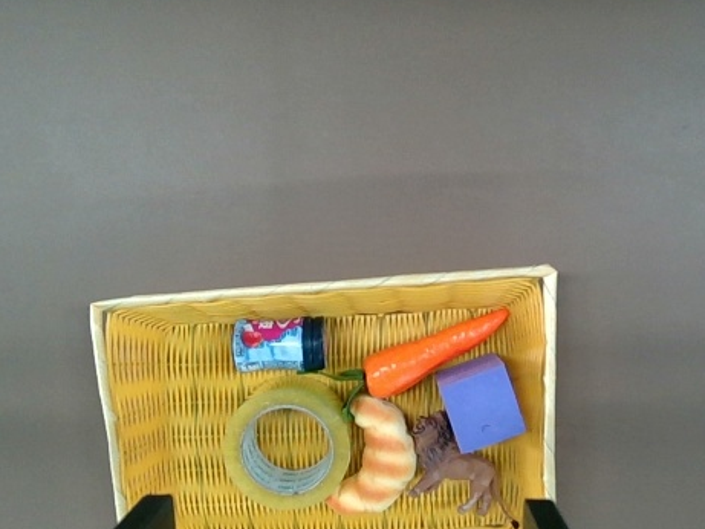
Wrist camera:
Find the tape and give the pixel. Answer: (291, 442)
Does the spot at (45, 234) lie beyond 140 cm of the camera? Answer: No
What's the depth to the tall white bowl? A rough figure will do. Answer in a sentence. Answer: This image doesn't seem to have a tall white bowl in it.
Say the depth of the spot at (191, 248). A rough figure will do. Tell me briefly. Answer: 56 cm, roughly.
